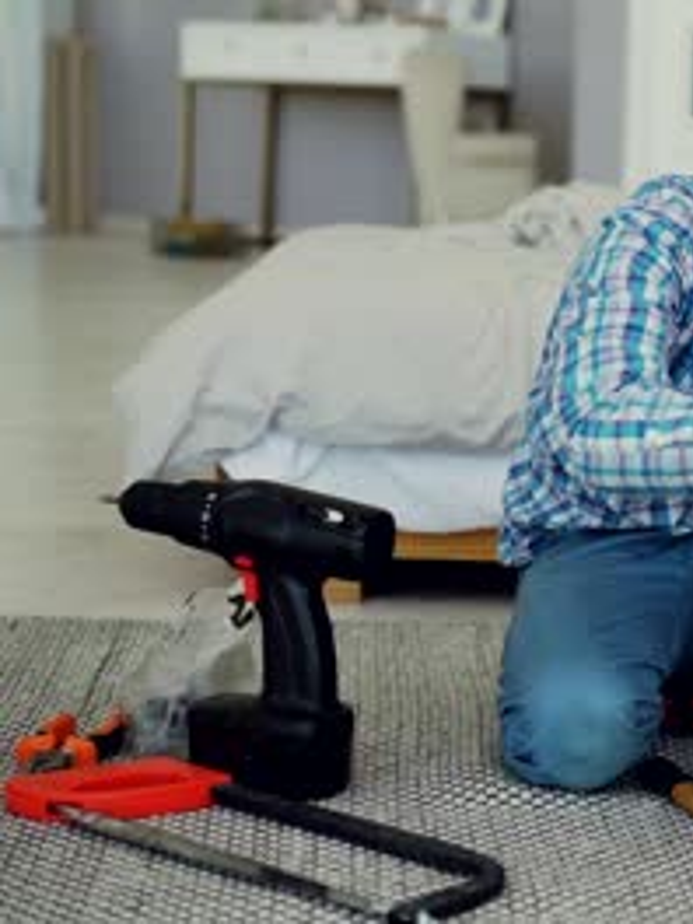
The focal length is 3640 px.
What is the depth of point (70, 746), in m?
2.633
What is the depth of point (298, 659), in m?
2.571
